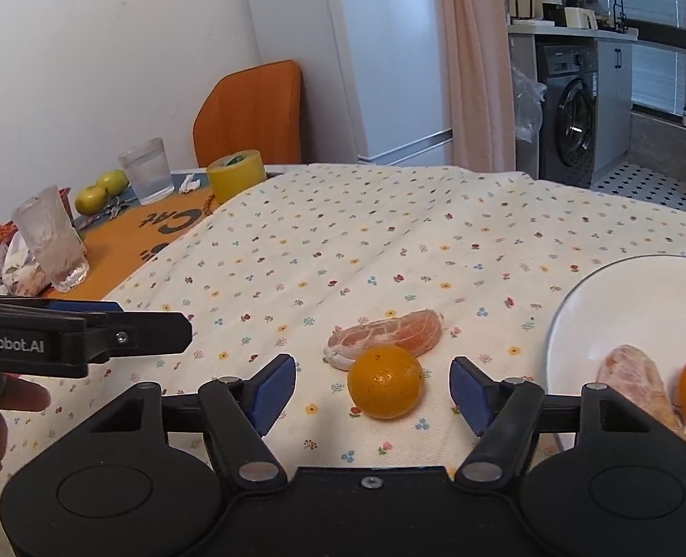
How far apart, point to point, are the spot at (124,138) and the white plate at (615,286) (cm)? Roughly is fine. 131 cm
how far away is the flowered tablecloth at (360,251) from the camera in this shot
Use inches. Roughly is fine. 13 in, roughly.
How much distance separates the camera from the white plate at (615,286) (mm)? I'd say 185 mm.
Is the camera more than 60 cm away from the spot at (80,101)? Yes
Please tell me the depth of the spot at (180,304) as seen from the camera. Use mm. The camera is 314 mm from the spot at (180,304).
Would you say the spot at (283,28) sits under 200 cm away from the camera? Yes
